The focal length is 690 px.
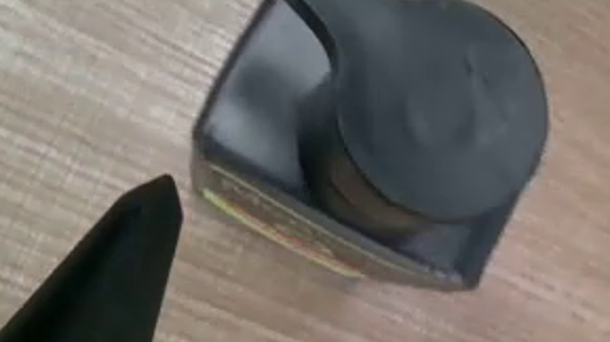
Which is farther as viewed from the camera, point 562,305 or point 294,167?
point 562,305

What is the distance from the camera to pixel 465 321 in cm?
23.9

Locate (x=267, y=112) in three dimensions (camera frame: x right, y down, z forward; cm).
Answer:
(-0.6, -1.0, 12.6)

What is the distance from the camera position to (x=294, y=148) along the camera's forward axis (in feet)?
0.41

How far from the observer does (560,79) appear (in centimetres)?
25.3

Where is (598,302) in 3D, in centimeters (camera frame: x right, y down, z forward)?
(11.2, 5.0, 24.7)

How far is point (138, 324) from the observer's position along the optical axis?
10.3cm

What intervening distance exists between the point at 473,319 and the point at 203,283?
0.312 ft

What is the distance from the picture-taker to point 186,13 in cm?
23.2

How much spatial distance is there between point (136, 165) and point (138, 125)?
1.3 centimetres

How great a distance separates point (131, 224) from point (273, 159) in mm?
29

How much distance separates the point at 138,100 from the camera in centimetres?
22.8

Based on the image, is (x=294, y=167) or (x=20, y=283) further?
(x=20, y=283)

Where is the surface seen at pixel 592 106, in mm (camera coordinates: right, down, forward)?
(110, -25, 254)

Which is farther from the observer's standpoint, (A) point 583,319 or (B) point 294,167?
(A) point 583,319

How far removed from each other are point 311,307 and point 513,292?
7.5 centimetres

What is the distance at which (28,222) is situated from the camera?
8.67 inches

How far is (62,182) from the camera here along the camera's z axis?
222mm

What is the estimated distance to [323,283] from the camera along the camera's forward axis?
0.23m

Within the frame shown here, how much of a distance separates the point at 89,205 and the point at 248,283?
0.179 ft

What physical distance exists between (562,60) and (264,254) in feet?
0.43
